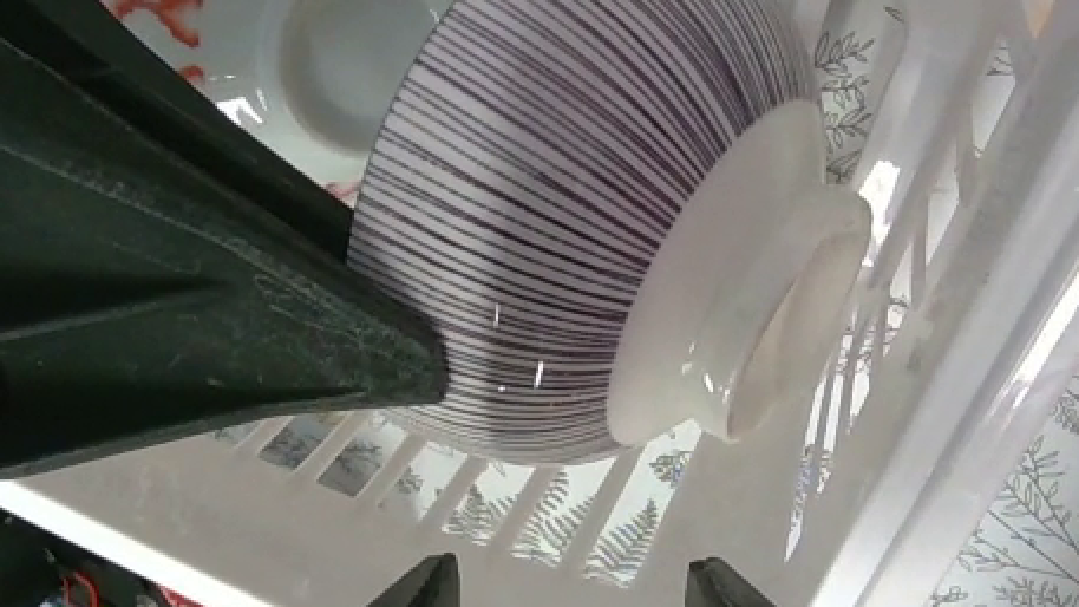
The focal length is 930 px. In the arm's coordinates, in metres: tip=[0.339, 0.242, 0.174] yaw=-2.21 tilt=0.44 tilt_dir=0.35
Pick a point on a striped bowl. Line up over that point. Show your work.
Striped bowl: pixel (600, 206)
Going straight down, the gripper lands at: (613, 440)
Gap right in the picture ≈ -0.003 m
Gap up in the picture ≈ 0.045 m
Picture right, in the arm's axes = (cos(yaw), sin(yaw)) = (cos(-2.21), sin(-2.21)) = (-0.597, -0.803)
Picture up, in the arm's axes = (-sin(yaw), cos(yaw)) = (0.803, -0.597)
Move = gap right × picture right + gap up × picture up = -0.003 × (-0.597, -0.803) + 0.045 × (0.803, -0.597) = (0.038, -0.024) m
New position = tip + move = (0.339, 0.242) + (0.038, -0.024) = (0.377, 0.218) m
Distance to move = √(0.038² + (-0.024)²) = 0.045 m
Lined up before moving (within 0.02 m)? 0.045 ≥ 0.02, so no
